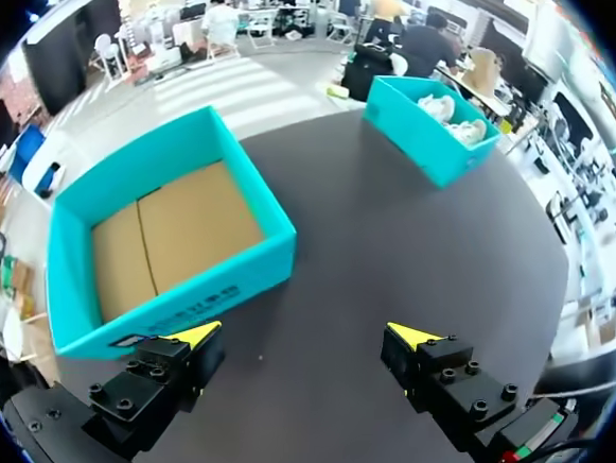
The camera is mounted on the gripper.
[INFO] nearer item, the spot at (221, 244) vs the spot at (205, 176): The spot at (221, 244).
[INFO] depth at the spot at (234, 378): 26 cm.
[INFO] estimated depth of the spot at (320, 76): 233 cm.
